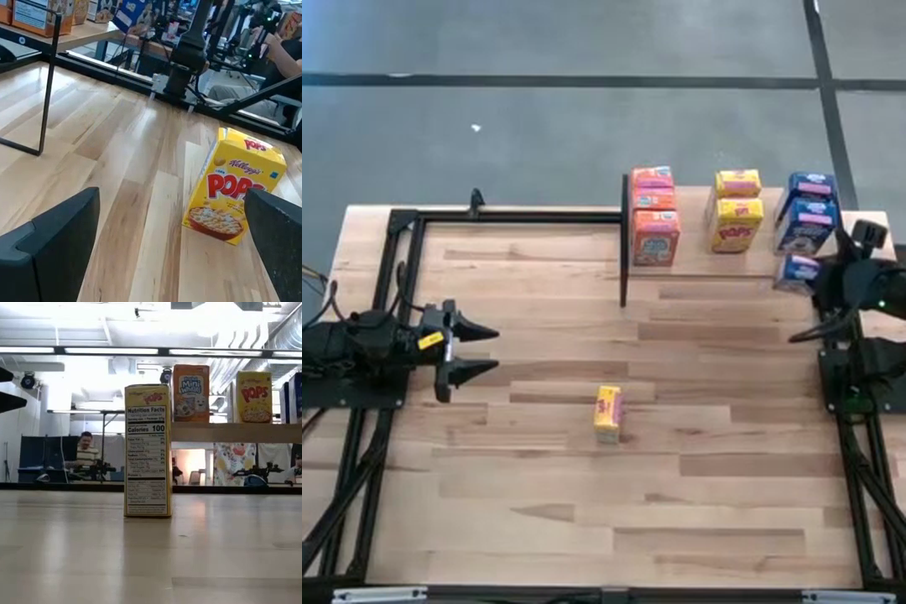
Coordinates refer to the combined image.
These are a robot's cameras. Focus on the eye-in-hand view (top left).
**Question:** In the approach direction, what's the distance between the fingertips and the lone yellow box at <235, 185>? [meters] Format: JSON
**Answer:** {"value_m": 0.172}

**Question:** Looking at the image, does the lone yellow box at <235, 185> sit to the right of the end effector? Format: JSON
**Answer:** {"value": true}

